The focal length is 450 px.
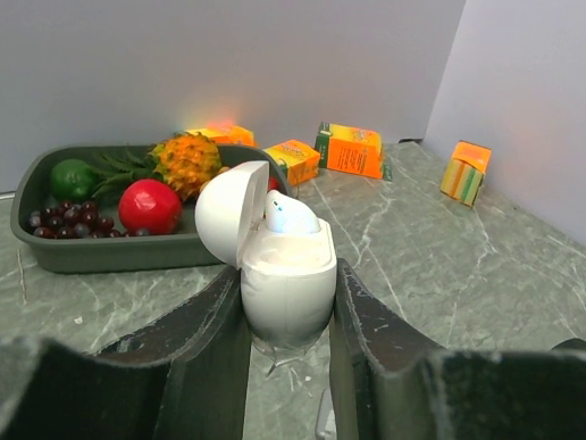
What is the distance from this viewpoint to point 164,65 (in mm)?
718

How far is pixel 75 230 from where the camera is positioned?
54.8 cm

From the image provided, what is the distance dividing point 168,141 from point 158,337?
24.54 inches

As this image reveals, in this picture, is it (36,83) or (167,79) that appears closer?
(36,83)

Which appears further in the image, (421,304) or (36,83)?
(36,83)

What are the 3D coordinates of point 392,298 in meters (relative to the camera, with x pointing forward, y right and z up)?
(0.588, 0.132, -0.104)

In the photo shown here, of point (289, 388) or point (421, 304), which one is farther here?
point (421, 304)

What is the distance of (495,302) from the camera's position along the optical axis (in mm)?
604

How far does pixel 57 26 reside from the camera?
2.026 ft

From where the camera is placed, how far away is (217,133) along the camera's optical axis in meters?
0.790

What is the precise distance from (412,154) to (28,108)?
735 millimetres

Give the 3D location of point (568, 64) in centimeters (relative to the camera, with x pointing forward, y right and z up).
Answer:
(75.8, 49.1, 27.7)

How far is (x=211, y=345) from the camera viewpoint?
7.9 centimetres

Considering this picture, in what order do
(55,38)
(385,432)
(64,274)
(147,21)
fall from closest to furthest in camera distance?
(385,432)
(64,274)
(55,38)
(147,21)

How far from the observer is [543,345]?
54.8 centimetres

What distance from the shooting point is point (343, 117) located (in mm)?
948

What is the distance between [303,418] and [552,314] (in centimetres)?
39.1

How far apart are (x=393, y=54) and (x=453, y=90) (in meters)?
0.177

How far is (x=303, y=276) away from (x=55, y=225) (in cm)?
53.0

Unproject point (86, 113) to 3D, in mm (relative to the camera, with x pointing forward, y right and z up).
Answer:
(704, -322, 167)

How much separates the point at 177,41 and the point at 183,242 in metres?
0.351

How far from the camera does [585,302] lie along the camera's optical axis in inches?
24.70

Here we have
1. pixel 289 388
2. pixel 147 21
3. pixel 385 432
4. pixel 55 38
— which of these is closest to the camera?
pixel 385 432
